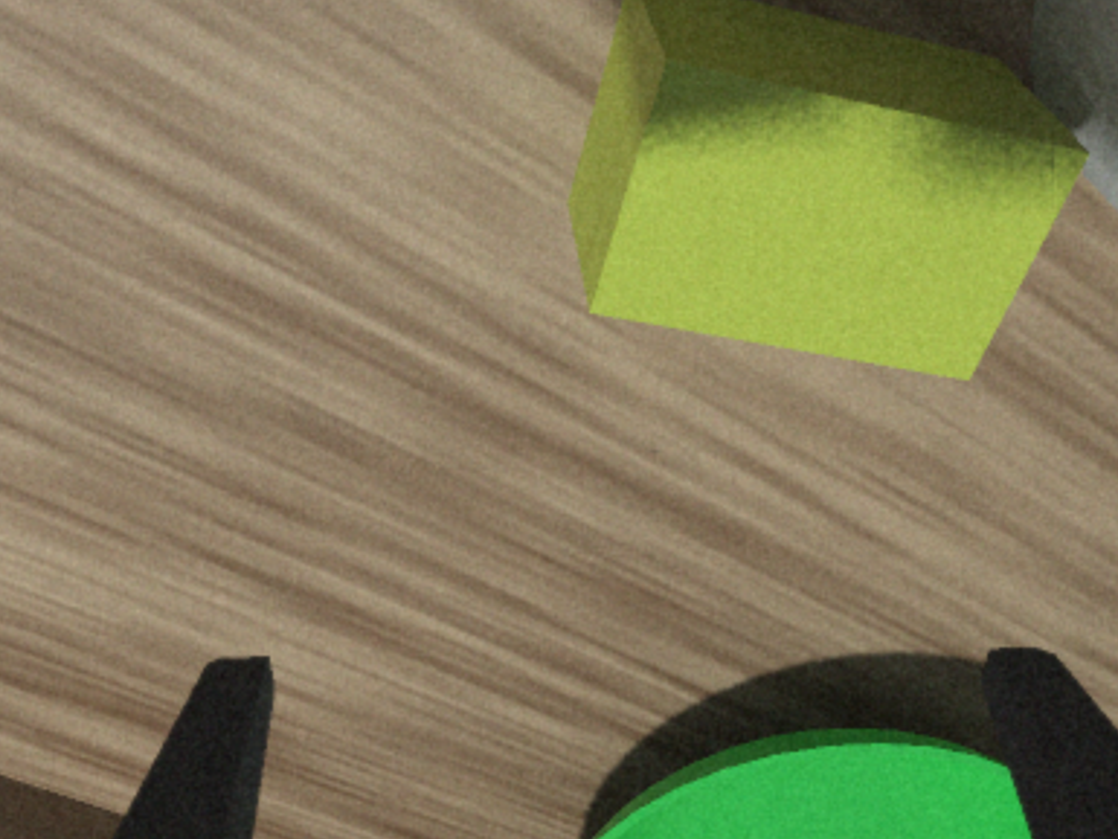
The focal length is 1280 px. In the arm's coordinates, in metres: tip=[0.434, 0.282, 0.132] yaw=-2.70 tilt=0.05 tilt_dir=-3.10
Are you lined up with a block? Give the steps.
Block: pixel (811, 181)
Going straight down, the gripper lands at: (532, 112)
Error right in the picture ≈ 0.037 m
Error up in the picture ≈ 0.004 m
Picture right, in the arm's axes = (cos(yaw), sin(yaw)) = (cos(-2.70), sin(-2.70)) = (-0.904, -0.427)
Picture up, in the arm's axes = (-sin(yaw), cos(yaw)) = (0.427, -0.904)
Move = error right × picture right + error up × picture up = 0.037 × (-0.904, -0.427) + 0.004 × (0.427, -0.904) = (-0.032, -0.019) m
New position = tip + move = (0.434, 0.282) + (-0.032, -0.019) = (0.402, 0.263) m
Distance to move = √((-0.032)² + (-0.019)²) = 0.037 m
Lined up (within 0.02 m)? 0.037 ≥ 0.02, so no
